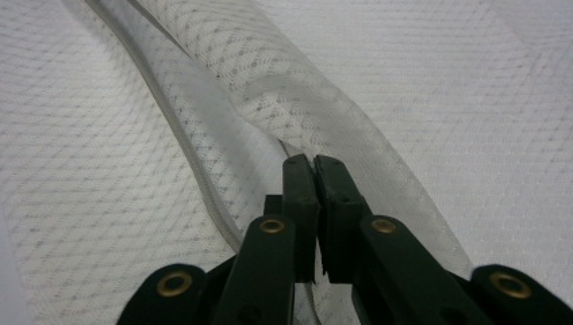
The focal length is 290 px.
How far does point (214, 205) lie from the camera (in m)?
0.13

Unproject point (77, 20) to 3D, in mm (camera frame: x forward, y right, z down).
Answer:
(169, -121, -82)

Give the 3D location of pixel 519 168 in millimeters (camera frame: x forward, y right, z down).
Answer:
(162, 130, 4)

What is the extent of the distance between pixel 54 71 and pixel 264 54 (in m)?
0.12

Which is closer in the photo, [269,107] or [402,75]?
[269,107]

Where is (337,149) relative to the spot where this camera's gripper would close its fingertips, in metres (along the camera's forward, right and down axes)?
(0.026, 0.015, -0.012)

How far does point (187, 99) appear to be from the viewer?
0.15 metres

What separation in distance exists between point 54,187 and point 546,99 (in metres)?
0.28

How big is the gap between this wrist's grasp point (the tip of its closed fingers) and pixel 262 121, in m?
0.05

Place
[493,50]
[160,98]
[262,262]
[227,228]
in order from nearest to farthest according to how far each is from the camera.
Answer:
1. [262,262]
2. [227,228]
3. [160,98]
4. [493,50]

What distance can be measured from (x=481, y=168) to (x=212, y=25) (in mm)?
162

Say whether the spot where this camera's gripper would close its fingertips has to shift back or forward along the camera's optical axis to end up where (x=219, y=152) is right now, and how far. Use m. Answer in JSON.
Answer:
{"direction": "forward", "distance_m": 0.026}

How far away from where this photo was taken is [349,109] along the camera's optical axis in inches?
5.95

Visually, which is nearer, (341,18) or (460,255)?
(460,255)

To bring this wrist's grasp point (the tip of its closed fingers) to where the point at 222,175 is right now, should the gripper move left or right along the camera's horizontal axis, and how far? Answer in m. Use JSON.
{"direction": "left", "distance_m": 0.038}

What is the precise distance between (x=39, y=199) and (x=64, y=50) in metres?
0.08

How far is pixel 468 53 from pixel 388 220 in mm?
162

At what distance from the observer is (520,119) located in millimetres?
171

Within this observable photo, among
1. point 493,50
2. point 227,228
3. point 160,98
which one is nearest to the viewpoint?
point 227,228

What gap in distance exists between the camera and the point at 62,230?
0.447 feet

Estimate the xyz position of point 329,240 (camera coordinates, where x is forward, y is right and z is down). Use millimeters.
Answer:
(78, 11, 21)

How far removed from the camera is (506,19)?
189 mm

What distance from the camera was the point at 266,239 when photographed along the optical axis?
6.8 cm

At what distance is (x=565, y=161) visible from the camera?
163 mm

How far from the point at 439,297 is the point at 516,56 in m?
0.20

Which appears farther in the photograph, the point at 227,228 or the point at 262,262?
the point at 227,228

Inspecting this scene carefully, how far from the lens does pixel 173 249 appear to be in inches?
5.21
